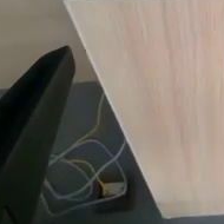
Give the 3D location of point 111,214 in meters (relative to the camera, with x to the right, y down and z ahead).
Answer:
(0.007, 0.286, 1.153)

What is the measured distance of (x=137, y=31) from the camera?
1.371ft

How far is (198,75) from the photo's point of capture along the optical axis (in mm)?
486

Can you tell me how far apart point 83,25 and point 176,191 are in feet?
1.837

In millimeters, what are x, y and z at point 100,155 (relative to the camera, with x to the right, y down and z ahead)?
(-26, 130, 1238)

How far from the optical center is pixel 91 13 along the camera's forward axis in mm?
399

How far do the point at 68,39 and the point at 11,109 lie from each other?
3.716 ft

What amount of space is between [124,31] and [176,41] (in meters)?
0.060

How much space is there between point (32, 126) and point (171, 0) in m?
0.310

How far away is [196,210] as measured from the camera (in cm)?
100.4

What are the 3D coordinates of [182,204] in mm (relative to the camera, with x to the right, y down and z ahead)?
(175, 227, 961)

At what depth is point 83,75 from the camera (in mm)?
1347

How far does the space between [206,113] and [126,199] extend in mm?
644

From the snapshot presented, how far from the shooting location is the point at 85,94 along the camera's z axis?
1.339m

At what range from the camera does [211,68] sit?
47.0 centimetres

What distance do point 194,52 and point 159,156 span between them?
11.91 inches

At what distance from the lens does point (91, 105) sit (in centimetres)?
131.5

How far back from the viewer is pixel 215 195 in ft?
2.961
